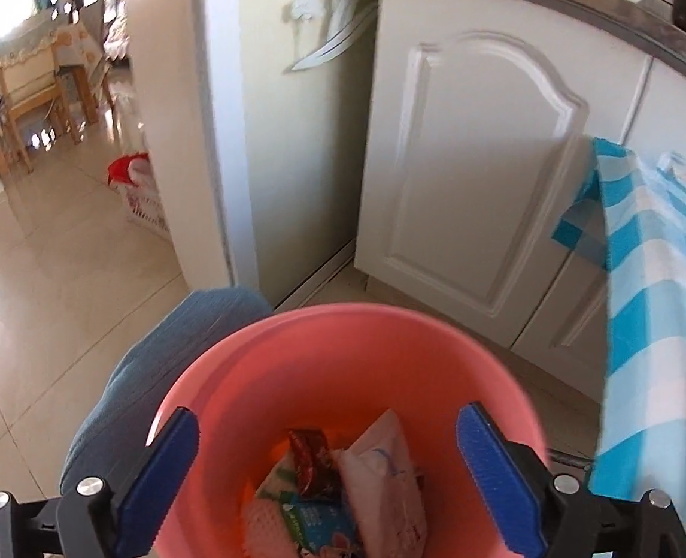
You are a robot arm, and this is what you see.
the depth at point (161, 498), in m? 0.072 m
From the viewpoint of this shot, is point (486, 359) under 0.4 m away? Yes
I want to know how far point (214, 262) is from the camera. Measure in m. 0.630 m
How far off is point (270, 119) from whoever took this picture, in m? 0.538 m
How far is it from point (161, 498) over to point (214, 262), in m? 0.594 m
Less than 0.19 m from the camera: is that where point (528, 108) is? No
distance from camera to point (427, 220), in m? 0.665 m
